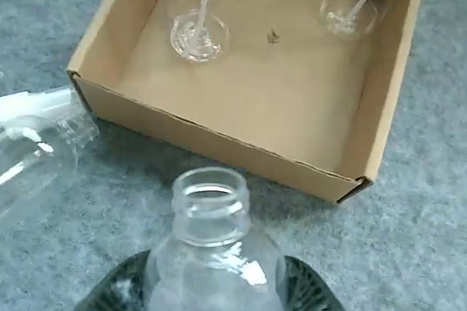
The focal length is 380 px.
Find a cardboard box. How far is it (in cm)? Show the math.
Location: (202, 136)
Opposite edges: (91, 25), (397, 101)
Size in the image = √((397 − 91)² + (101 − 25)²) = 315 px
Actual size ≈ 15.4 cm
Distance from the camera = focal length × actual size / size in the image = 380 × 15.4 / 315 = 18.6 cm
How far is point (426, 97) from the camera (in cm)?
23.8
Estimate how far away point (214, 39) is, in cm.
23.8
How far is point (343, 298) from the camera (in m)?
0.199
